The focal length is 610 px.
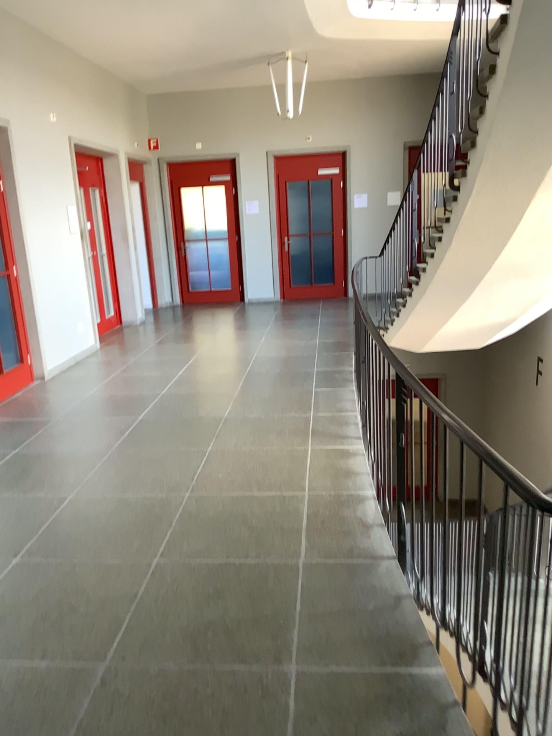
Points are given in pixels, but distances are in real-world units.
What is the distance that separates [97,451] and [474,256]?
318 centimetres

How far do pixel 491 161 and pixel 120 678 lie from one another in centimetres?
339

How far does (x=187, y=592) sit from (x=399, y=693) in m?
0.98

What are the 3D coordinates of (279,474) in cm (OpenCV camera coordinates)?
(3, 70, 374)

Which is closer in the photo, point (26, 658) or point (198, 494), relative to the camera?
point (26, 658)

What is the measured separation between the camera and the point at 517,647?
2172 mm

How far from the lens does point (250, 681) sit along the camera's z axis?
2.10m

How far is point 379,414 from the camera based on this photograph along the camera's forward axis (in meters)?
3.29

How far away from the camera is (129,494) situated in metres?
3.52

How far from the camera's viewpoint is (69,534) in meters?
3.09

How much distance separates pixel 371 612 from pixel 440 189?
321cm

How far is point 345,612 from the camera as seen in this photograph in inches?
95.4

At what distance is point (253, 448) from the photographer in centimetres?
414

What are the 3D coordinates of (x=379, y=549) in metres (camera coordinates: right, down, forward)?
(0.50, 0.90, 2.88)

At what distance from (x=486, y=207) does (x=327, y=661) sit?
3.18 meters

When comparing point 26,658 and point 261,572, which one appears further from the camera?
point 261,572

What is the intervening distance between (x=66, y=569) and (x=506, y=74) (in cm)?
324

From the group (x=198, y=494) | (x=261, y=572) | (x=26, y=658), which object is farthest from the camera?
(x=198, y=494)

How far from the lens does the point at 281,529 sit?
3.09 meters

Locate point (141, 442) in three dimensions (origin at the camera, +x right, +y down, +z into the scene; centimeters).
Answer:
(-94, 58, 429)

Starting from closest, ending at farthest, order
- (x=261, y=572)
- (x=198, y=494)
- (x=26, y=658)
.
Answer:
(x=26, y=658)
(x=261, y=572)
(x=198, y=494)

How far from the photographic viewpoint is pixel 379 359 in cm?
340
